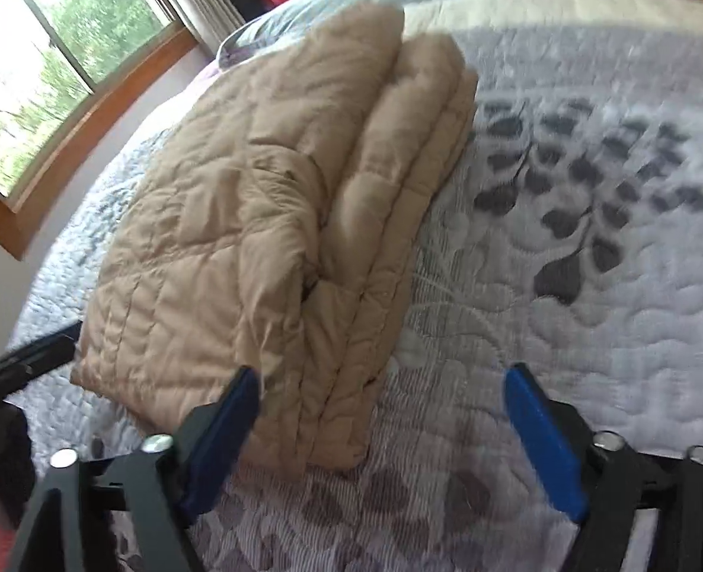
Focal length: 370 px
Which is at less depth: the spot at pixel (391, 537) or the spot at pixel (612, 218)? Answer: The spot at pixel (391, 537)
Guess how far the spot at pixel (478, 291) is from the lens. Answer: About 15.7 centimeters
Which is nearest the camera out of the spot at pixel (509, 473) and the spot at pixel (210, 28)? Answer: The spot at pixel (509, 473)
